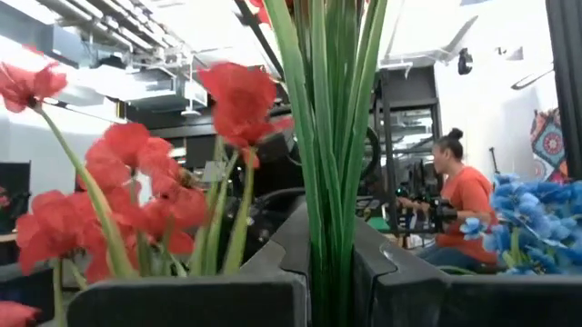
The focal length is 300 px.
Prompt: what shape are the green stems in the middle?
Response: long and thin

Prompt: I need to know which is nearer the camera, the orange shirt at pixel column 464, row 204 or the surface at column 167, row 84. Tell me briefly.
Response: The orange shirt at pixel column 464, row 204 is closer.

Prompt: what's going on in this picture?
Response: red and blue flowers and a bunch of green stems stand close to the camera around dark gripper parts, with a person sitting in a workshop-like room behind them.

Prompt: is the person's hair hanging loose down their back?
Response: no, it's up in a bun

Prompt: Estimate the distance that separates the orange shirt at pixel column 464, row 204 and the surface at column 527, row 54. [meters] Round it. Tell me briefly.
Response: They're about 2.7 metres apart.

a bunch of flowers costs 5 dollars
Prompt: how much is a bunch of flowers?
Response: a bunch of flowers is 5 dollars.

